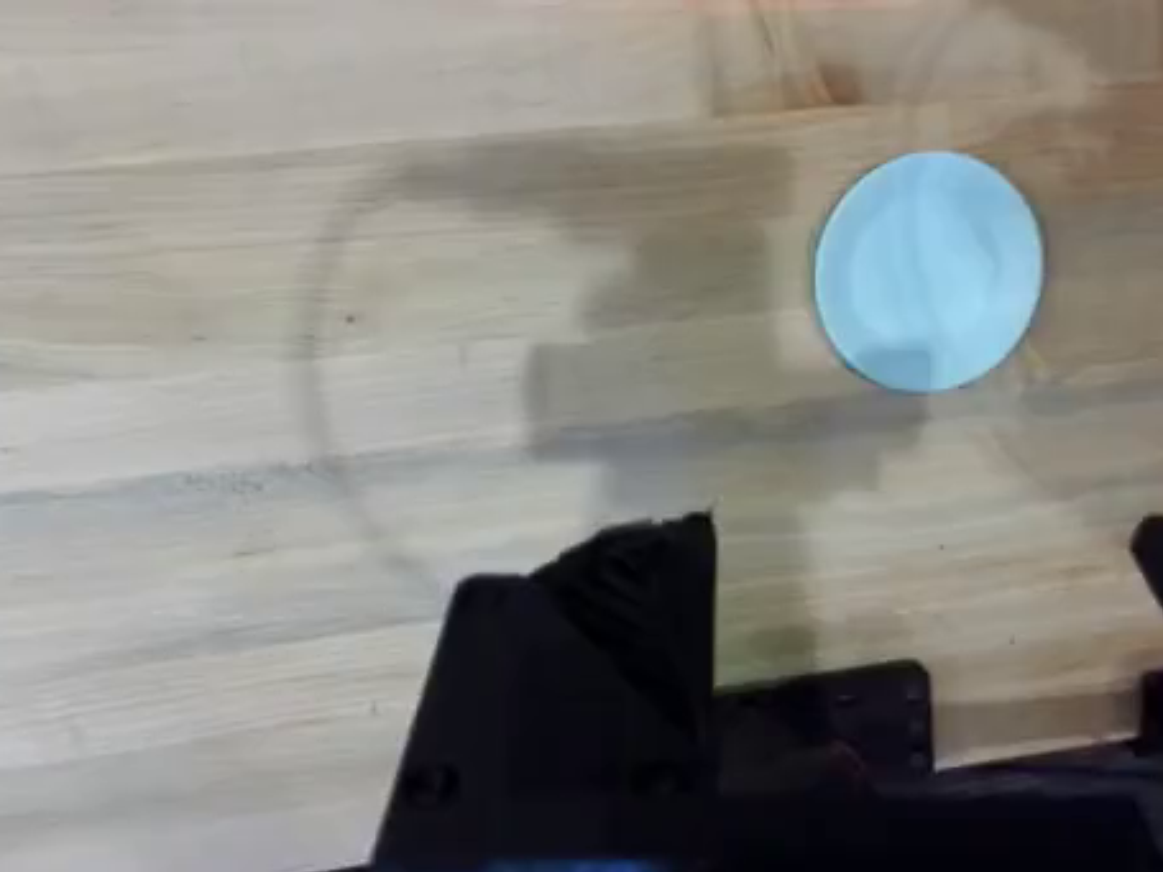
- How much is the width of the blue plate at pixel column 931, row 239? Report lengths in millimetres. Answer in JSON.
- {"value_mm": 113}
